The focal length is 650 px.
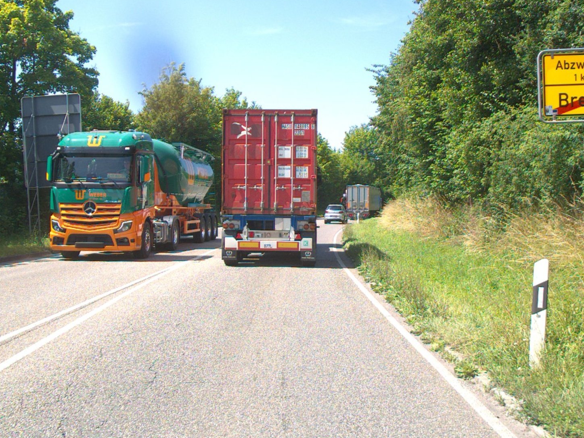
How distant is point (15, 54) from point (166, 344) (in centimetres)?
2285

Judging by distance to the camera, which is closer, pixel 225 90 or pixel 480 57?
pixel 480 57

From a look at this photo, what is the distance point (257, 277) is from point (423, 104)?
1122 cm

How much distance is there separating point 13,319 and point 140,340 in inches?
85.2

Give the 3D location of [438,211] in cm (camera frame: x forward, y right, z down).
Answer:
(2052, 459, -23)

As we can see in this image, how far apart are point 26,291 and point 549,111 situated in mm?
8943

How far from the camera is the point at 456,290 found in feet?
36.6

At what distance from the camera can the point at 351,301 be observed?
10509 millimetres

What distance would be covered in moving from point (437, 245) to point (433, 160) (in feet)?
24.1

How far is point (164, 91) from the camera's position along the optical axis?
4915cm

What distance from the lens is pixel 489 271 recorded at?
495 inches

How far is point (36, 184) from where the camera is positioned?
26242 millimetres

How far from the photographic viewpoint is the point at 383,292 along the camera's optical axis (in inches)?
461

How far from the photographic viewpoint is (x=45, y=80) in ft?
88.7

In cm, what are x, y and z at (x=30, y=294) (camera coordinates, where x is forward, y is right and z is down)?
(1100, -445, 121)

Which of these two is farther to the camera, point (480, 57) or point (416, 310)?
point (480, 57)

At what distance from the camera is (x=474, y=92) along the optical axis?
56.6ft

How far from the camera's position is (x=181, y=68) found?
5637 centimetres

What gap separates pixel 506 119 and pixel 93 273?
9798 millimetres

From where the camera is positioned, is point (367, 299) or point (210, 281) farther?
point (210, 281)

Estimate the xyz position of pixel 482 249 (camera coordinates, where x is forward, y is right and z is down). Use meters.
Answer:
(15.05, 4.37, 0.67)

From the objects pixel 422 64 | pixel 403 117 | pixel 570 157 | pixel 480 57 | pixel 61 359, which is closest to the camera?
pixel 61 359

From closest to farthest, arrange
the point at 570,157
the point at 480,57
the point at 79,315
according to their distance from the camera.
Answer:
the point at 79,315
the point at 570,157
the point at 480,57
